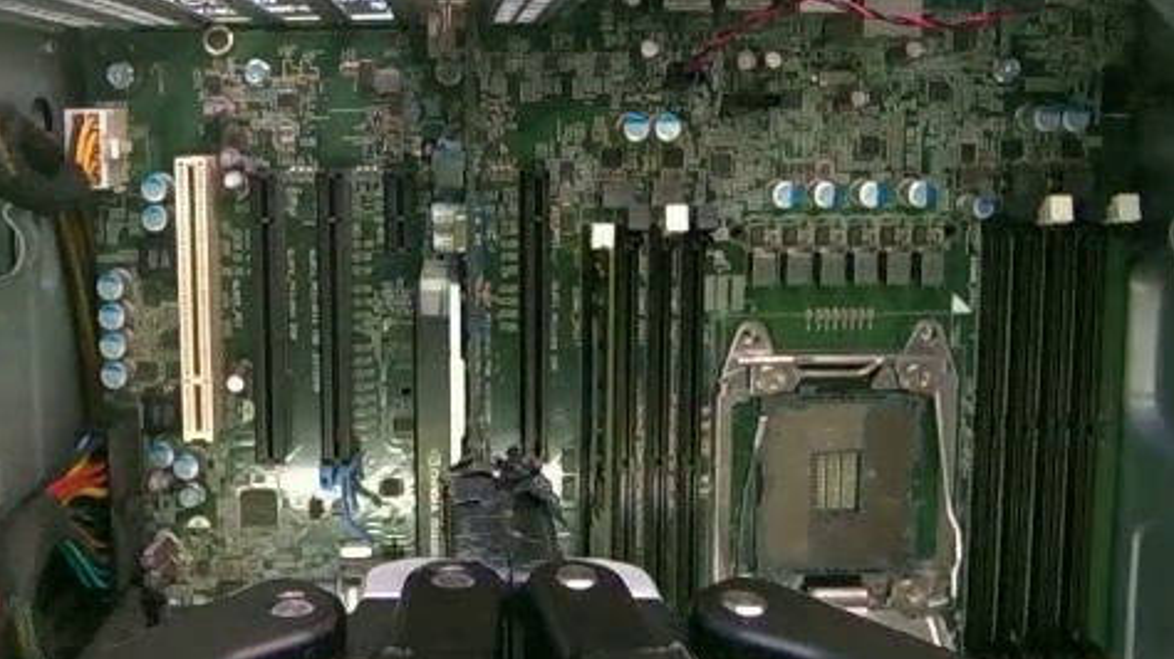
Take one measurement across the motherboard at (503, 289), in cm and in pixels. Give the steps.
Actual span ≈ 29.3 cm
Endpoints: (101, 287), (1052, 293)
Span in pixels = √((1052 - 101)² + (293 - 287)²) = 951 px
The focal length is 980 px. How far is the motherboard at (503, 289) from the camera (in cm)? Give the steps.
Depth = focal length · actual span / span in pixels = 980 · 29.3 / 951 = 30.2 cm
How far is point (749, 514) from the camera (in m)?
0.306
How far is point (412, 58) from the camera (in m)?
0.297
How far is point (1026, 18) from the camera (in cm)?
29.5
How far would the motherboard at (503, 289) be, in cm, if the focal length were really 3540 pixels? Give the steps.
Depth = focal length · actual span / span in pixels = 3540 · 29.3 / 951 = 109.1 cm
